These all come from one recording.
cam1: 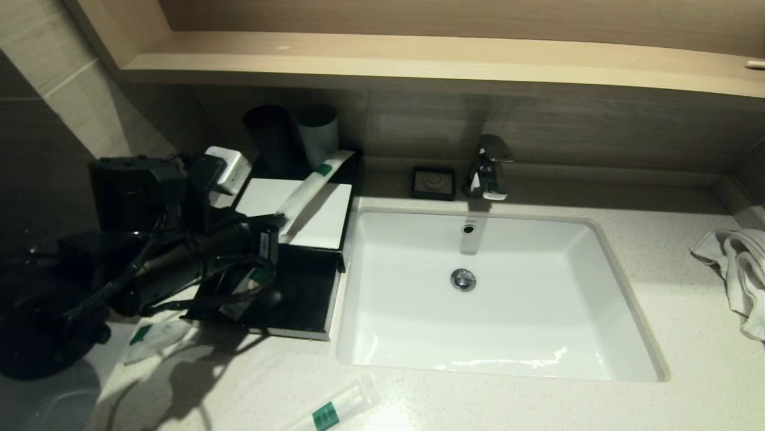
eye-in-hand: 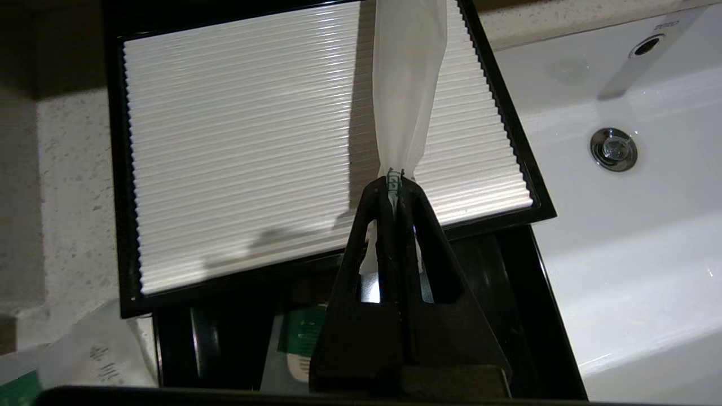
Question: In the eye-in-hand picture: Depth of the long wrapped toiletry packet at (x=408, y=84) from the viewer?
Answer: It's about 15.4 centimeters away.

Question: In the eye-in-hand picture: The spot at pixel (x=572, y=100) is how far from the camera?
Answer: 39.8 centimeters.

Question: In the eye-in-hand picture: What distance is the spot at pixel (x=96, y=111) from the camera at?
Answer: The spot at pixel (x=96, y=111) sits about 28.6 centimeters away.

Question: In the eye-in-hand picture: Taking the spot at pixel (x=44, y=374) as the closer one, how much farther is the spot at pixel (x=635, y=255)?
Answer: 19.3 centimeters, approximately.

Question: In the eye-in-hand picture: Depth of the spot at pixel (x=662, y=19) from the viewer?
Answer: Maybe 35.3 centimeters.

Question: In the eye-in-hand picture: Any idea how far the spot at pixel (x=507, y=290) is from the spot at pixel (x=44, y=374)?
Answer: I'd say 25.9 centimeters.

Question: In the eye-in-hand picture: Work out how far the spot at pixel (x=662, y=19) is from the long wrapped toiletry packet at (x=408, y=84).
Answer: Approximately 36.1 centimeters.

